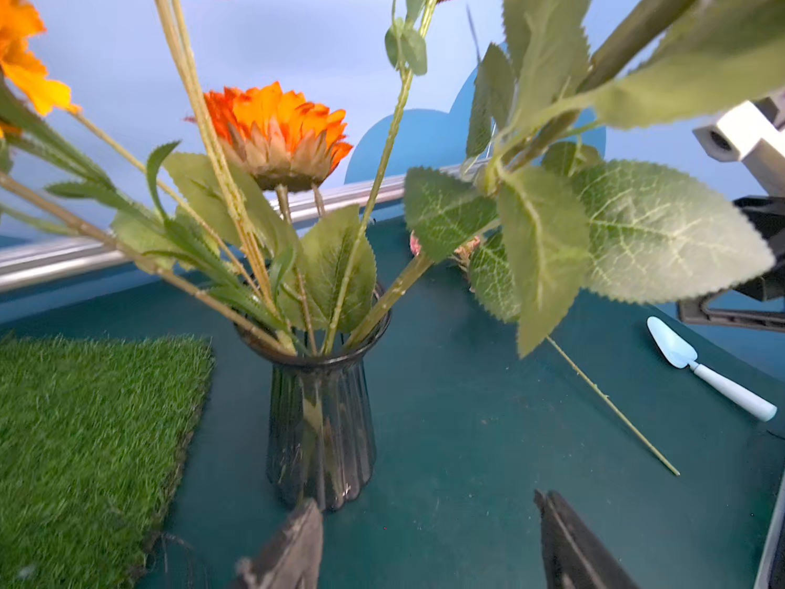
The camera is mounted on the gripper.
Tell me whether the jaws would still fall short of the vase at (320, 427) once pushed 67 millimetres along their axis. Yes
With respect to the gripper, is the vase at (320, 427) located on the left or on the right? Left
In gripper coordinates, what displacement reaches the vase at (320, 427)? Left: 78 millimetres, down: 103 millimetres, forward: 125 millimetres
